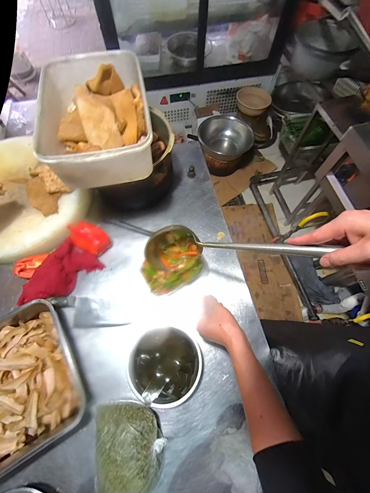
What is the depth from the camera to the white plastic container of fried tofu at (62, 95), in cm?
47.0
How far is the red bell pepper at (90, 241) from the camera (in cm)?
57.0
